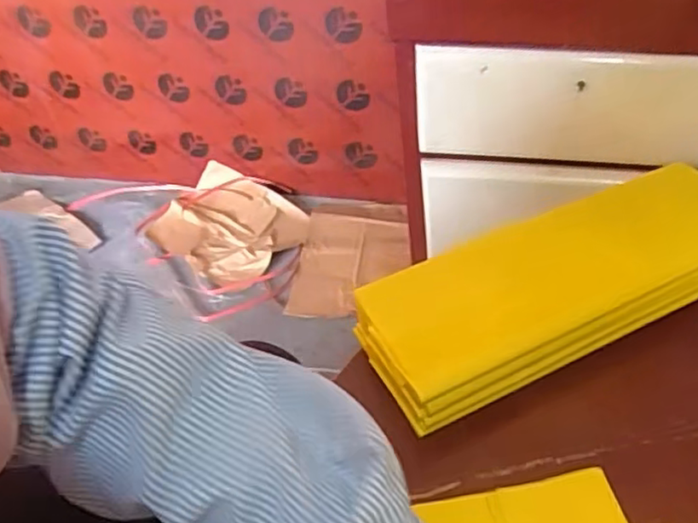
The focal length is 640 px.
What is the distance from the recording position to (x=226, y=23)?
1.269m

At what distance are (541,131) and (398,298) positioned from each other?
29.6 centimetres

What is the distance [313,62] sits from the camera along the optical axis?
128.7 cm

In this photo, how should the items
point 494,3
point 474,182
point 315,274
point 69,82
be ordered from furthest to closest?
point 69,82 > point 315,274 > point 474,182 > point 494,3

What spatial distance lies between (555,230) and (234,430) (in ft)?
1.076

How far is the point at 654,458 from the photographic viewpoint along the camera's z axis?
1.414 ft

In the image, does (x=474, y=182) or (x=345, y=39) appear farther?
(x=345, y=39)

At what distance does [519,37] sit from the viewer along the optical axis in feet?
2.023

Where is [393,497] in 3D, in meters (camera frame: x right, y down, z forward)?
(0.023, 0.121, 0.323)

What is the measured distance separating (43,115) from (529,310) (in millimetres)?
1483

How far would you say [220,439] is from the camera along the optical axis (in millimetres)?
333

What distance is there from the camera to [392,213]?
1427 millimetres

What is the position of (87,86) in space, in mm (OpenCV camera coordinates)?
(-601, -404, 1513)

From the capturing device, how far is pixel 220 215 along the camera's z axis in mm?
1520

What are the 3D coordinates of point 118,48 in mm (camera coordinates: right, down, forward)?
(-491, -454, 1395)

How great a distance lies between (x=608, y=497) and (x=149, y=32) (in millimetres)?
1285

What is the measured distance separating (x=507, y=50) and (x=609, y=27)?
0.323 ft

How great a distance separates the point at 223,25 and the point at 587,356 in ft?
3.402

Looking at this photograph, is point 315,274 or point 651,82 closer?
point 651,82

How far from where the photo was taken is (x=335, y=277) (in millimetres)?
1322

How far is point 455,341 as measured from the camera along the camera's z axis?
1.524 ft

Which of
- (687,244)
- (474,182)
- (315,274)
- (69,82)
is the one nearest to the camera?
(687,244)
